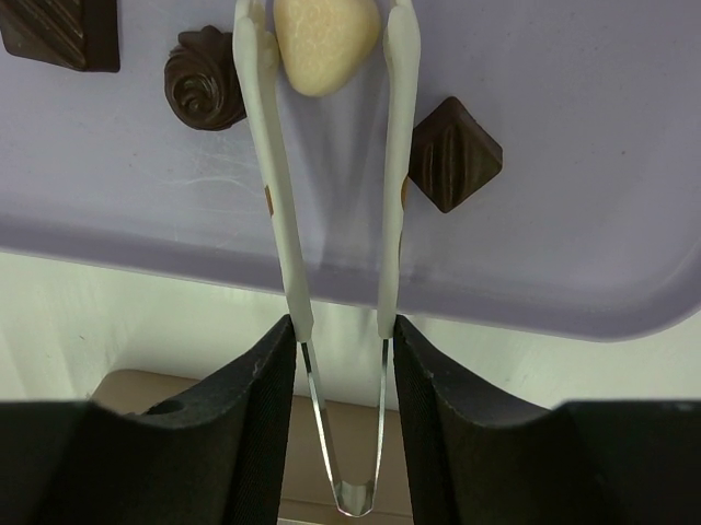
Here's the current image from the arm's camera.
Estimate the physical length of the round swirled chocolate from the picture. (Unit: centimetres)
About 2.8 centimeters.
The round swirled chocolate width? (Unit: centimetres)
About 2.0 centimeters.
